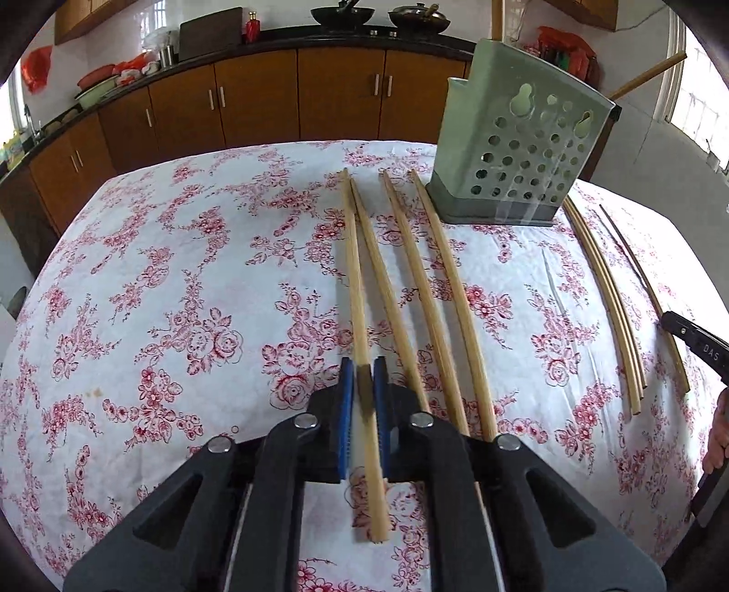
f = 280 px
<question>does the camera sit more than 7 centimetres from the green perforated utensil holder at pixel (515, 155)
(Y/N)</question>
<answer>Y</answer>
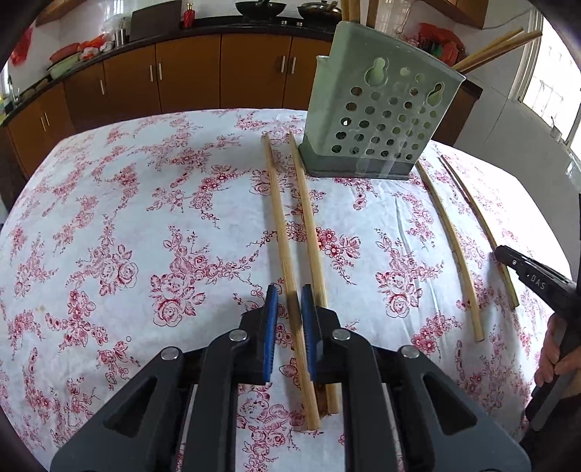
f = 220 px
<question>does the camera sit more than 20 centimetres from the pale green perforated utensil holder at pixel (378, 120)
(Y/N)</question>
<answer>N</answer>
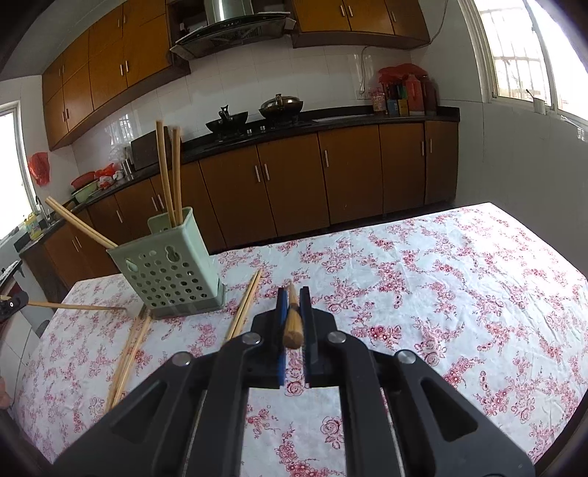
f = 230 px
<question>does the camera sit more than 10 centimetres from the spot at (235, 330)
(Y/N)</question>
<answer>Y</answer>
